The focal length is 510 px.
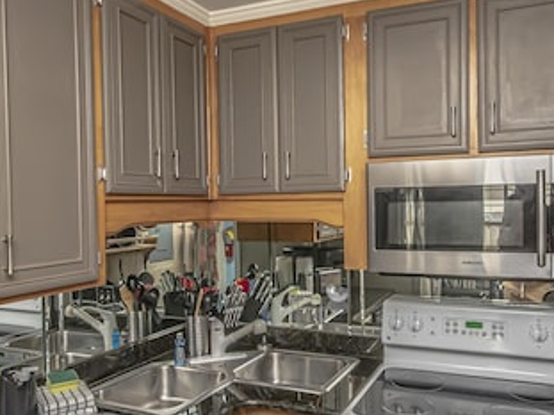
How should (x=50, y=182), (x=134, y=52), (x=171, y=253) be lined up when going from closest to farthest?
(x=50, y=182)
(x=134, y=52)
(x=171, y=253)

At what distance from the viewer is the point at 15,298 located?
1449 millimetres

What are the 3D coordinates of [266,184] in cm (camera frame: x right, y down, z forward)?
(-4, -10, 222)

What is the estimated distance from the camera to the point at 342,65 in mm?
2066

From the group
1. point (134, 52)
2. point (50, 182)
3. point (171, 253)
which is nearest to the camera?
point (50, 182)

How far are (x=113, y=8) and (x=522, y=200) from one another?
5.20 feet

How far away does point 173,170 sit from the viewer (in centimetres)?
210

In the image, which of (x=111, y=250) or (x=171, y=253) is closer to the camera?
(x=111, y=250)

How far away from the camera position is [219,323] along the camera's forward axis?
2.31m

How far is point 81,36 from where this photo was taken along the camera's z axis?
169cm

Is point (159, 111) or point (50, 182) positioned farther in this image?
point (159, 111)

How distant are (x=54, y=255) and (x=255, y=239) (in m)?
1.13

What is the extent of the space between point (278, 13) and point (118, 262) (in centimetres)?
125

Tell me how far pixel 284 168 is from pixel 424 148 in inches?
23.5

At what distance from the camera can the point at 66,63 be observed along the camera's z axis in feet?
5.37

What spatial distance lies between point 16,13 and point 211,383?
1478mm

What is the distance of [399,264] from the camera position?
1917mm

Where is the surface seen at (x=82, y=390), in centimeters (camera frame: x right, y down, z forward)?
(-62, 59, 165)

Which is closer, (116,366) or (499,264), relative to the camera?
(499,264)

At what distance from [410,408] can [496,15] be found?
4.67 feet

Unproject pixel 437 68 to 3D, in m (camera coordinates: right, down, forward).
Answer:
(0.61, -0.53, 1.90)

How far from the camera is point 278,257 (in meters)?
2.50

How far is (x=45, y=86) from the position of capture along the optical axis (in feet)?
5.14
